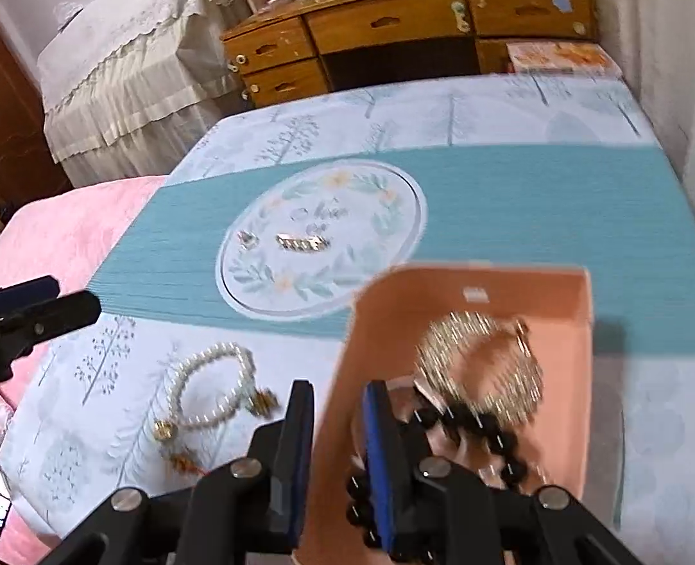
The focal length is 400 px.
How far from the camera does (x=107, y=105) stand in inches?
56.31

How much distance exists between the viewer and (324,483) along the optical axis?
0.179 meters

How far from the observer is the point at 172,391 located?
0.285 metres

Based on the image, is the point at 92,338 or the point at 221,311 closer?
the point at 221,311

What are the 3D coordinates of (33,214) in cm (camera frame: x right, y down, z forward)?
(-133.9, -29.9, 126.4)

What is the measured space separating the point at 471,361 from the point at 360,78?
1176 mm

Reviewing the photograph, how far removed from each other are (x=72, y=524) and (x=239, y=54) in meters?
1.393

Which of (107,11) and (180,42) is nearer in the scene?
(180,42)

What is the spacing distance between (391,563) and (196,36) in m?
1.574

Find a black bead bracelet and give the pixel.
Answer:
(490, 438)

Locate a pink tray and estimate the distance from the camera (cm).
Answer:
(561,297), 20.5 cm

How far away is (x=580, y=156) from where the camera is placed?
31.1 centimetres

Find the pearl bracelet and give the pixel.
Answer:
[208, 387]

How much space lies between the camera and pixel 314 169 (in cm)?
42.7

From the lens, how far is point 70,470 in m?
0.261

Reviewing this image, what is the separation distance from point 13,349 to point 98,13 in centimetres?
202.5

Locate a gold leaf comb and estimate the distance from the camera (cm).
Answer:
(477, 361), 20.6 cm

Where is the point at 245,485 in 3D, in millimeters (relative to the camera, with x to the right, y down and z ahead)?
(-21, 42, 72)

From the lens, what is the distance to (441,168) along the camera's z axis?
1.175 feet

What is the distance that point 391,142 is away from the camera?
1.356 ft

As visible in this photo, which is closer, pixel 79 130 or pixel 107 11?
pixel 107 11
